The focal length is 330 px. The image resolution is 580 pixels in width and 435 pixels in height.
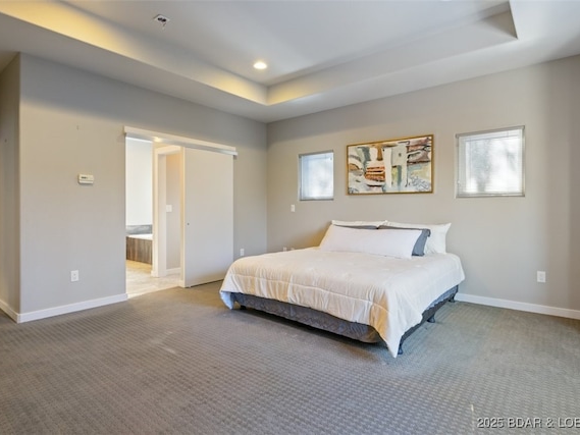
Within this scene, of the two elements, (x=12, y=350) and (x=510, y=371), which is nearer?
(x=510, y=371)

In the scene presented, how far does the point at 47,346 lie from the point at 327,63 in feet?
13.2

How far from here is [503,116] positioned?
3628 millimetres

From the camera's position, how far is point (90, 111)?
3734mm

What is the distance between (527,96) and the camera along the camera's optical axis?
3.49m

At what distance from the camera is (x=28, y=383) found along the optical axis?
2148mm

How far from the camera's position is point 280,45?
3598 millimetres

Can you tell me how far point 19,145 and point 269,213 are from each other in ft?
11.7

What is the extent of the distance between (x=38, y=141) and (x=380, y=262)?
3.63m

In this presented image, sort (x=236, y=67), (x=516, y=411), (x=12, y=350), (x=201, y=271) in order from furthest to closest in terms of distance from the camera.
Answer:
(x=201, y=271), (x=236, y=67), (x=12, y=350), (x=516, y=411)

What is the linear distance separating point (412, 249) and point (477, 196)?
1042 millimetres

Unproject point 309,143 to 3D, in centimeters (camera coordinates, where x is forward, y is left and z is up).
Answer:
(536, -32, 120)

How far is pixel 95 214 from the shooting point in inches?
149

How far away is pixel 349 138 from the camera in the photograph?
4.90m

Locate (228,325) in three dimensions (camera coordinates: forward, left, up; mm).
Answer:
(3191, 581, -1031)

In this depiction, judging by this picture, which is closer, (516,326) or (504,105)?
(516,326)

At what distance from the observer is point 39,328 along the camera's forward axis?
3.12m

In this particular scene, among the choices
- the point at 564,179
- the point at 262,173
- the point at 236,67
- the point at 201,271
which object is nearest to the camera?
the point at 564,179

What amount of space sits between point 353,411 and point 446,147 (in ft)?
10.9

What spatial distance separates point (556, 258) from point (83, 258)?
5003 mm

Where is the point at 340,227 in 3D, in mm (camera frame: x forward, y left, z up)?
(4409, -681, -134)

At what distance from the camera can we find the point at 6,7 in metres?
2.62

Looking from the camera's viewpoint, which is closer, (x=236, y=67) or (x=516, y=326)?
(x=516, y=326)
